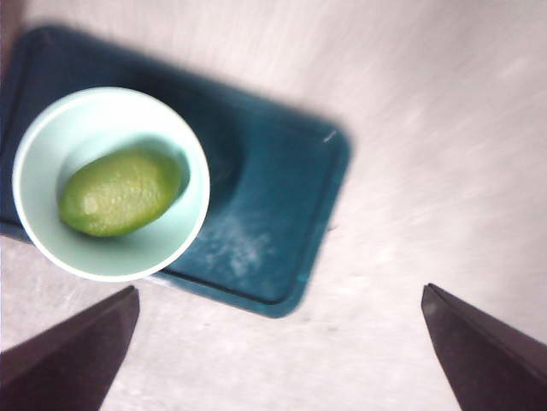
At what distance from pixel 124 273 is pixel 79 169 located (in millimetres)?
83

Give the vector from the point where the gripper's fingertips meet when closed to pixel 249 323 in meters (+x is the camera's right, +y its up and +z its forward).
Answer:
(-0.026, -0.067, 0.192)

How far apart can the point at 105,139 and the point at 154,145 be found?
3.3cm

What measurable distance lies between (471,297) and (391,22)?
0.23m

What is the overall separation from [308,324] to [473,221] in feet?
0.53

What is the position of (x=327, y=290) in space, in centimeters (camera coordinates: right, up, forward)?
(3.9, -7.1, 31.7)

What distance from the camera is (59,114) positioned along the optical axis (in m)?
0.24

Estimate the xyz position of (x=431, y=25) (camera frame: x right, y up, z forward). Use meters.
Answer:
(0.119, 0.141, 0.305)

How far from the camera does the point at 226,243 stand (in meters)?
0.31

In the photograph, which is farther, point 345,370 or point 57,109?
point 345,370

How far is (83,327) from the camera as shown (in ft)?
0.31

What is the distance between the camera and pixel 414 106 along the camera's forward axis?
1.019ft

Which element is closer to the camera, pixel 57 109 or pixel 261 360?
pixel 57 109

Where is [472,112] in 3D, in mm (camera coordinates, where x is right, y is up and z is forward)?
(155, 74, 314)

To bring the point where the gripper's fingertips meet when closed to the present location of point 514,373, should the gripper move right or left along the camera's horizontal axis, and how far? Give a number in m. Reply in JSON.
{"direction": "right", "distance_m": 0.048}

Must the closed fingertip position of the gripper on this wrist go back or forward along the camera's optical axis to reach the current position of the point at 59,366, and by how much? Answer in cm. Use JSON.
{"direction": "back", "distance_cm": 3.7}

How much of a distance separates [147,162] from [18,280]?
15.4 centimetres

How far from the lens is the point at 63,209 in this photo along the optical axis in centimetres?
25.6

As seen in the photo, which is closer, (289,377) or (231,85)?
(231,85)

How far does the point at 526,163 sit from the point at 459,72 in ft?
0.31

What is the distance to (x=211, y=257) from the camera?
0.31m

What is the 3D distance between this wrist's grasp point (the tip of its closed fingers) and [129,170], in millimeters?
169

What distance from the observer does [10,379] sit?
0.238 ft

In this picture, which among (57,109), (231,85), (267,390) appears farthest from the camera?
(267,390)

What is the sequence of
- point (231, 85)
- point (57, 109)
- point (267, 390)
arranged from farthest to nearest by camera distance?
point (267, 390)
point (231, 85)
point (57, 109)

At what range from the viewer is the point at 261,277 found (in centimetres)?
30.9

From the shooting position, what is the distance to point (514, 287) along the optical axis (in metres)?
0.33
